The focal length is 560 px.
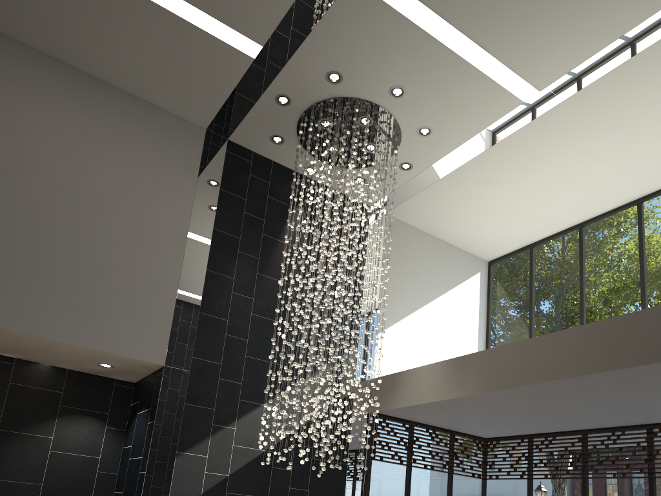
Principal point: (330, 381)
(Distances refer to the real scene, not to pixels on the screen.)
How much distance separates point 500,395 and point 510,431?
7.12 ft

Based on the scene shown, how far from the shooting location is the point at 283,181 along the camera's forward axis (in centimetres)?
761

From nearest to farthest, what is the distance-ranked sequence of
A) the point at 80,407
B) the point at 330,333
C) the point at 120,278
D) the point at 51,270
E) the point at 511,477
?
the point at 51,270 → the point at 120,278 → the point at 80,407 → the point at 330,333 → the point at 511,477

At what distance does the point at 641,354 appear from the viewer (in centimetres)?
472

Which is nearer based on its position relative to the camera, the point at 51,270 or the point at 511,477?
the point at 51,270

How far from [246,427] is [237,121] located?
3781 mm

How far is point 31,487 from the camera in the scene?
21.5ft

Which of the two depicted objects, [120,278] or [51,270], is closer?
[51,270]

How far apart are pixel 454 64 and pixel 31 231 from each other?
4692 mm

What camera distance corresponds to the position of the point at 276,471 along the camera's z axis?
22.6 feet

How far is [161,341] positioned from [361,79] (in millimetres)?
3629

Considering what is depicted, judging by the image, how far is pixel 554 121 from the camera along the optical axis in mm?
6368

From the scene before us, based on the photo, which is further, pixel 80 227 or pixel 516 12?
pixel 80 227

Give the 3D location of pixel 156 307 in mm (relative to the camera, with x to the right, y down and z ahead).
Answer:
(-1991, -855, 6372)

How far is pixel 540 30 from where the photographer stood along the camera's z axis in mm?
5245

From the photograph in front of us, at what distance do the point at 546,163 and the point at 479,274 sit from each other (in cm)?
266

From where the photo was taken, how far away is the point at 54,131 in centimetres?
604

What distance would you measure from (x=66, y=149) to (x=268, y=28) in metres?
2.54

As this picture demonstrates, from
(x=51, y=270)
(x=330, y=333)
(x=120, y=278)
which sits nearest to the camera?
(x=51, y=270)

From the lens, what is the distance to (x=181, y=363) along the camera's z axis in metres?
6.43

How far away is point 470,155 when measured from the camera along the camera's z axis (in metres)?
7.09

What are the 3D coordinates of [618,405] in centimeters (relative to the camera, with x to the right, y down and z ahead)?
(313, 26, 606)

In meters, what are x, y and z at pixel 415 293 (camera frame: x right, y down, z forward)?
(1.32, -1.37, 8.67)
